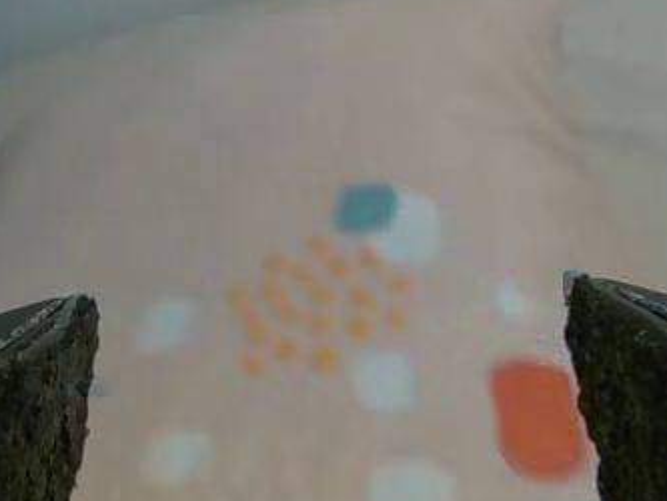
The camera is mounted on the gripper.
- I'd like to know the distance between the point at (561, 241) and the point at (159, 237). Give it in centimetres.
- About 14.6 centimetres
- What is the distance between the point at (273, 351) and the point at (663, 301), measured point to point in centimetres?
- About 16.6 centimetres
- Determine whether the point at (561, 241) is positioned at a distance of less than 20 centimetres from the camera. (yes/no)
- No
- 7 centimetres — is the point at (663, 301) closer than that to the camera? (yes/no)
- No
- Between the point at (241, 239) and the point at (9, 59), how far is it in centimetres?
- About 72.5 centimetres
